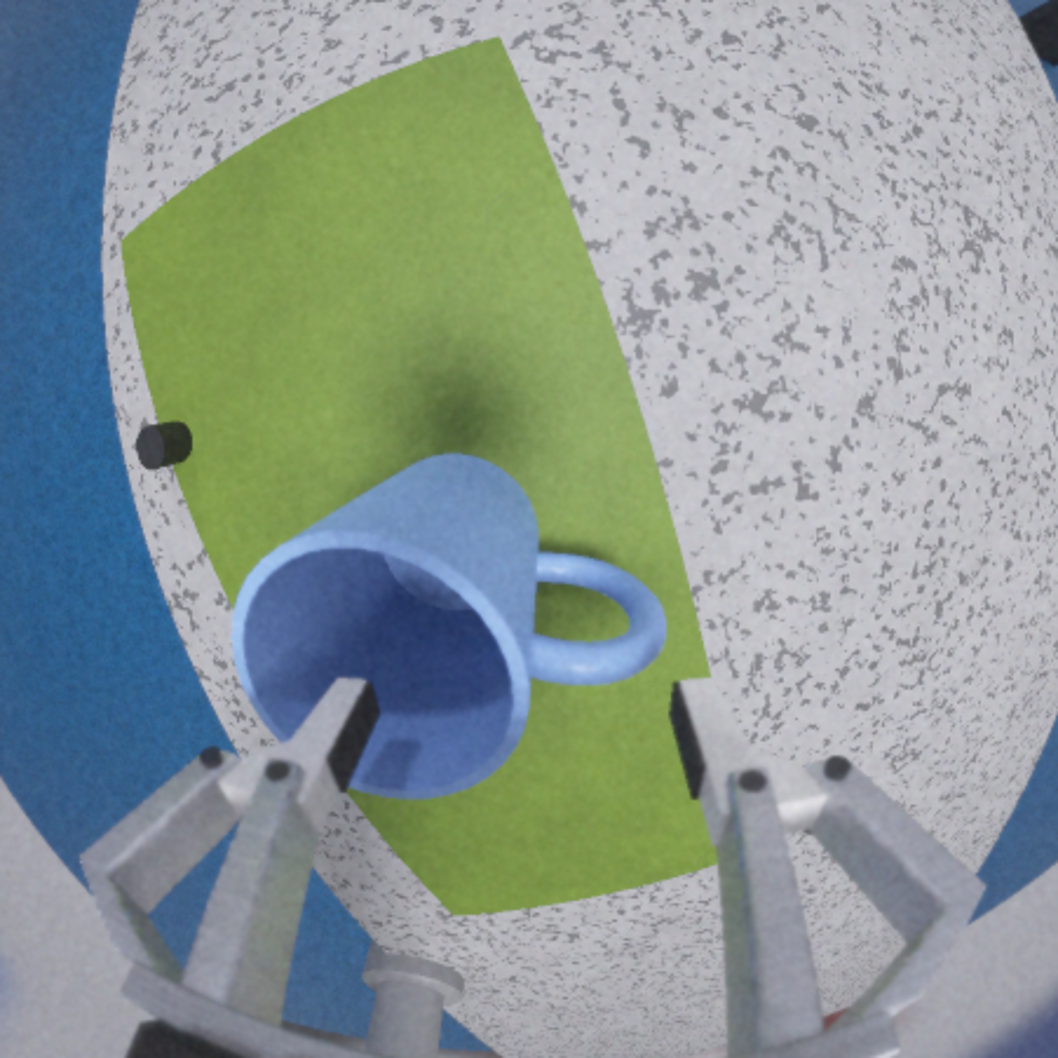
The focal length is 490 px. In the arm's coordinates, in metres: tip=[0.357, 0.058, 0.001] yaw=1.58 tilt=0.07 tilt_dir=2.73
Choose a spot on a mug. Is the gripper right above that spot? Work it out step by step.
Mug: pixel (428, 625)
Where the gripper would land: (522, 671)
Offset right in the picture ~ -0.039 m
Offset up in the picture ~ -0.022 m (measured in the arm's xy plane; from this camera angle, the point appears above the landing spot)
Picture right, in the arm's axes = (cos(yaw), sin(yaw)) = (cos(1.58), sin(1.58)) = (-0.009, 1.000)
Picture up, in the arm's axes = (-sin(yaw), cos(yaw)) = (-1.000, -0.009)
Move = offset right * picture right + offset up * picture up = -0.039 * (-0.009, 1.000) + (-0.022) * (-1.000, -0.009) = (0.022, -0.039) m
New position = tip + move = (0.357, 0.058) + (0.022, -0.039) = (0.379, 0.019) m
Distance to move = sqrt(0.022**2 + (-0.039)**2) = 0.045 m
Lined up (within 0.02 m)? 0.045 >= 0.02, so no
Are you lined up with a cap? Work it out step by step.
Cap: pixel (163, 444)
Where the gripper would land: (522, 671)
Offset right in the picture ~ -0.152 m
Offset up in the picture ~ 0.054 m
Picture right, in the arm's axes = (cos(yaw), sin(yaw)) = (cos(1.58), sin(1.58)) = (-0.009, 1.000)
Picture up, in the arm's axes = (-sin(yaw), cos(yaw)) = (-1.000, -0.009)
Move = offset right * picture right + offset up * picture up = -0.152 * (-0.009, 1.000) + 0.054 * (-1.000, -0.009) = (-0.053, -0.152) m
New position = tip + move = (0.357, 0.058) + (-0.053, -0.152) = (0.304, -0.094) m
Distance to move = sqrt((-0.053)**2 + (-0.152)**2) = 0.161 m
Lined up (within 0.02 m)? 0.161 >= 0.02, so no
